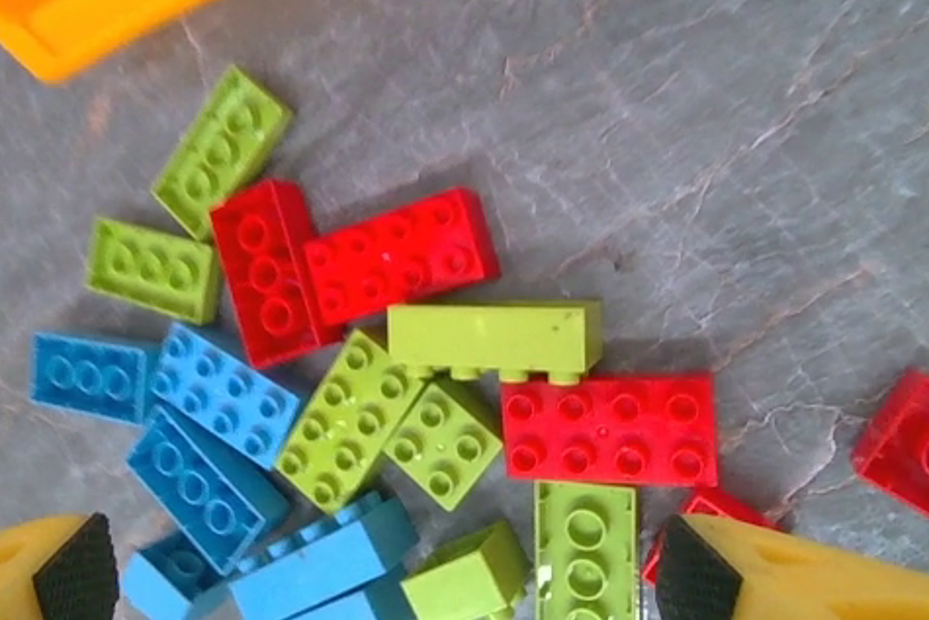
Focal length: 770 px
To bring the lime green brick seen at (583, 521) toward the blue brick seen at (354, 546), should the gripper drag it rightward in the image? no
In the camera's image, would moving the lime green brick seen at (583, 521) straight to the right head it toward the blue brick seen at (354, 546)? no
